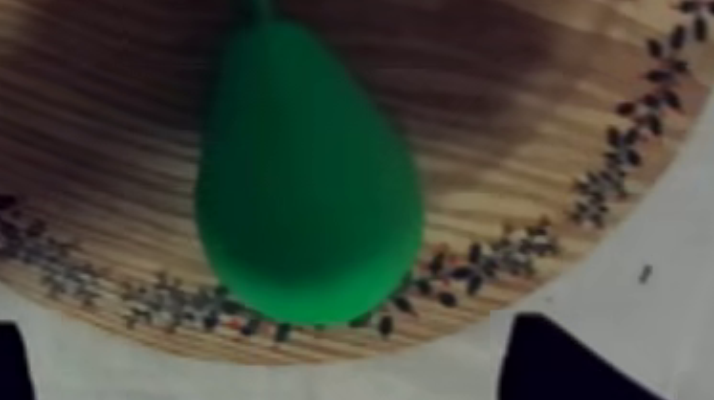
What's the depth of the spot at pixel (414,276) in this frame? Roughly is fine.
0.24 m or so.

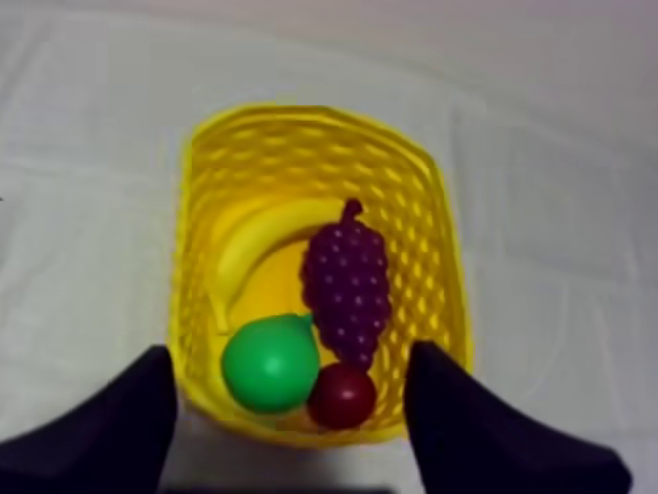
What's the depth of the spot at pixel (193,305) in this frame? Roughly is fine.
0.31 m or so.

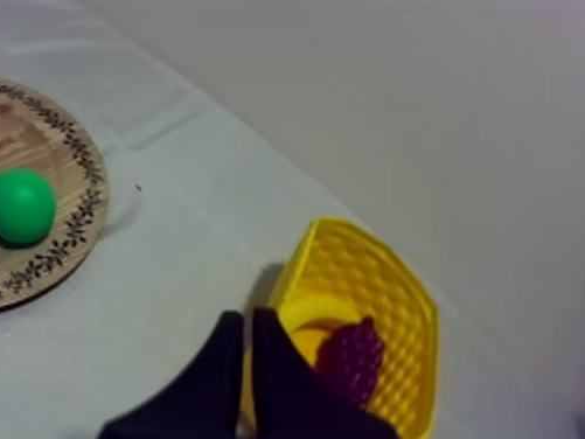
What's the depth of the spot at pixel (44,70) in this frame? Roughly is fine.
0.49 m or so.

